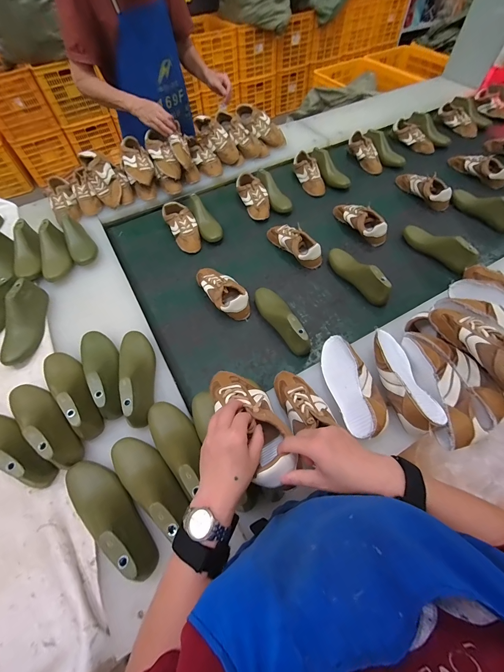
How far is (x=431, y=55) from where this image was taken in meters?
1.931

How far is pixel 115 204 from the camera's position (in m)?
1.000

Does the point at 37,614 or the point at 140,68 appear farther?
the point at 140,68

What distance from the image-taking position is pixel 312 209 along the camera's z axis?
1071mm

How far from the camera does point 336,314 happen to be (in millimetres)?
801

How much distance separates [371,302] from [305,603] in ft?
2.408

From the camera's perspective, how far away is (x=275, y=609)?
0.184 metres

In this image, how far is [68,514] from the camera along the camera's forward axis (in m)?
0.515

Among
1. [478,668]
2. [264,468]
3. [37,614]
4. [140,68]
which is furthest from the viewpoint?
[140,68]

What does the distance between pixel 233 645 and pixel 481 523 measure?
280 millimetres

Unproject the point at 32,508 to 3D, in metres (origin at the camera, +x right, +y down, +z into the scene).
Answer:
(-0.412, 0.323, 0.528)

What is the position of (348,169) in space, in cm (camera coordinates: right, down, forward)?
(41.1, -70.7, 119.6)

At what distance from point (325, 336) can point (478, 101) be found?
1.714 meters

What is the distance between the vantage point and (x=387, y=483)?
1.006 ft

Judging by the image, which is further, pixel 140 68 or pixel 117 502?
pixel 140 68

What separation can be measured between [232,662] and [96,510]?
400 mm

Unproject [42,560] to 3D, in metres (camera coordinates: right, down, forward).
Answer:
(-0.357, 0.382, 0.479)

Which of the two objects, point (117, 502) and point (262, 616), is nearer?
point (262, 616)

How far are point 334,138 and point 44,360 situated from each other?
4.775 ft

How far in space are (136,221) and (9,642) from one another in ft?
3.632

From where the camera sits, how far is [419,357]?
2.005 feet

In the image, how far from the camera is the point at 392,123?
1.287 metres

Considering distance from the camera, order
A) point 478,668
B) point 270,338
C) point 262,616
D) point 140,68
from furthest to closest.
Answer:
point 140,68
point 270,338
point 262,616
point 478,668
